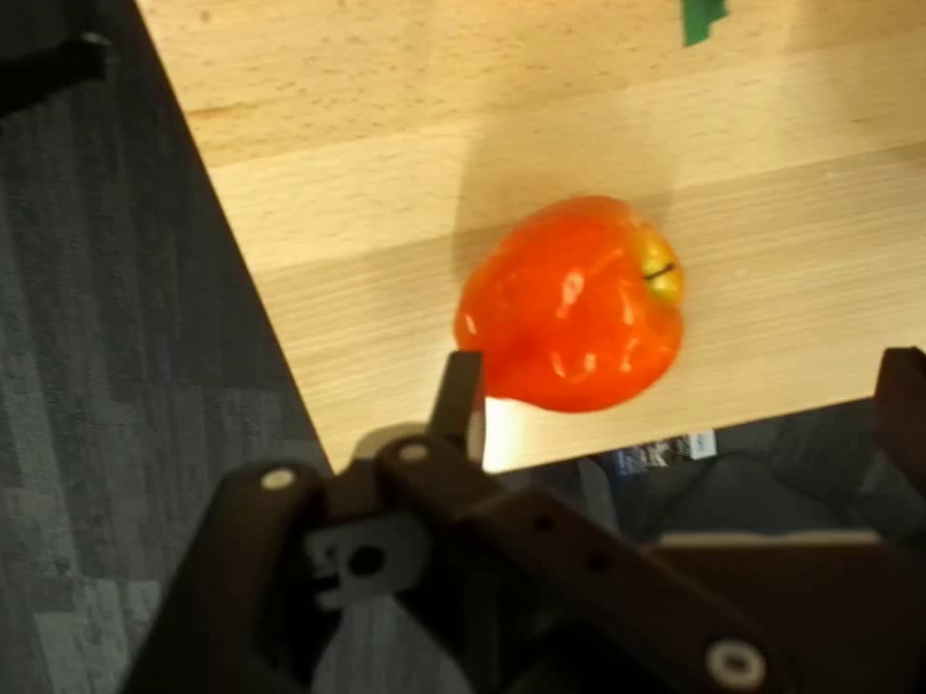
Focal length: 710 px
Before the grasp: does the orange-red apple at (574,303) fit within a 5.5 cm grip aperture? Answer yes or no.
no
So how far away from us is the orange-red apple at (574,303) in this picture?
around 228 mm
